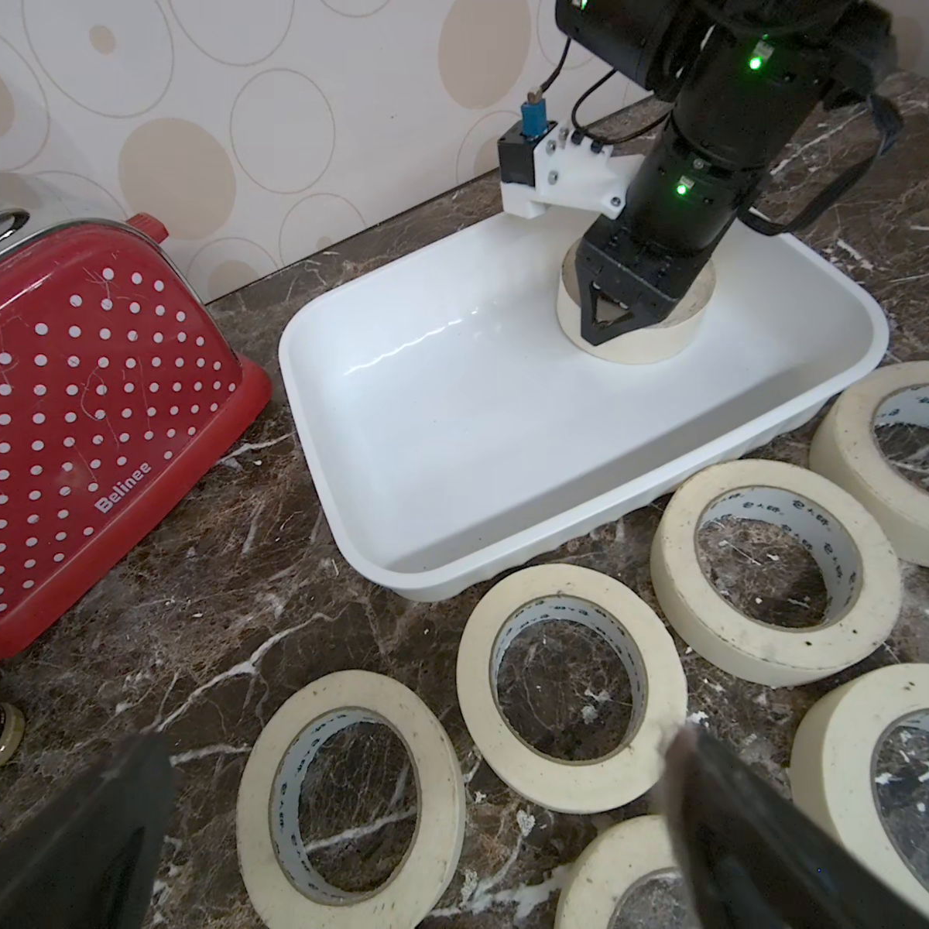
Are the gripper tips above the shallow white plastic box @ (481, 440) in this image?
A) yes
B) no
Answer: B
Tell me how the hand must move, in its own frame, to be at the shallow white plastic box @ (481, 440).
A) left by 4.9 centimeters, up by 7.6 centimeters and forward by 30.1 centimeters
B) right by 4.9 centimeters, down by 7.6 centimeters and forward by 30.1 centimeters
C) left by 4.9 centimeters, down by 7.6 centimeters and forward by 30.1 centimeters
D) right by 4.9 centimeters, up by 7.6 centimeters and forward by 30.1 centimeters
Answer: B
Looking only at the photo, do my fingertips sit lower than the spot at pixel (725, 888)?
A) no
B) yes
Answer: A
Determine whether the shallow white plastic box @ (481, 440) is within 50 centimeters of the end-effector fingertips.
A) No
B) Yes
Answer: B
